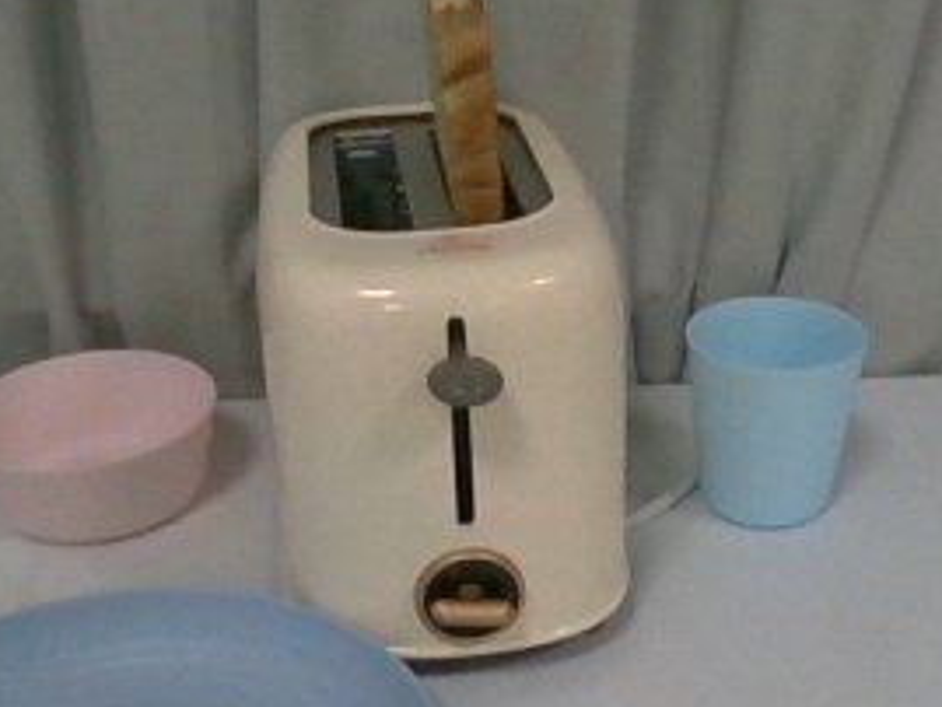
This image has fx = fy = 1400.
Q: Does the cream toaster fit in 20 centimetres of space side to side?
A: Yes
